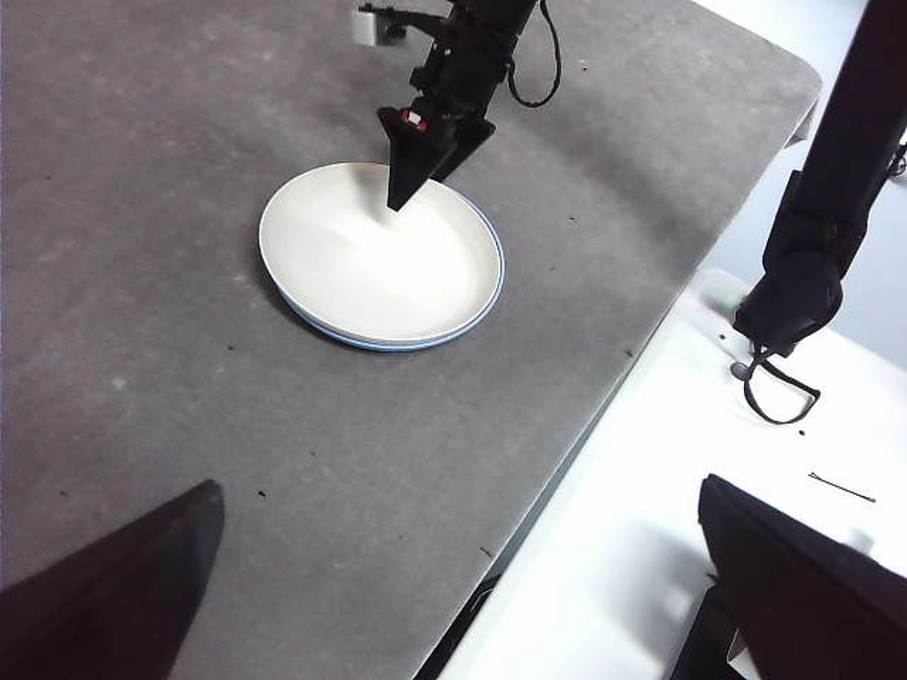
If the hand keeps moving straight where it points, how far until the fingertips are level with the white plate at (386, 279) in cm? 43.1 cm.
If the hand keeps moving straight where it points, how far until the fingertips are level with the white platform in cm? 24.8 cm.
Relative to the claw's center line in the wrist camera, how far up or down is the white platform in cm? 24.9 cm down.
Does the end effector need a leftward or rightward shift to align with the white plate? Left.
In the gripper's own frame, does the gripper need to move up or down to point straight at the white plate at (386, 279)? Down.
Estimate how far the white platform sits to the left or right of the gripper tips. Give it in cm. 9.0 cm right.
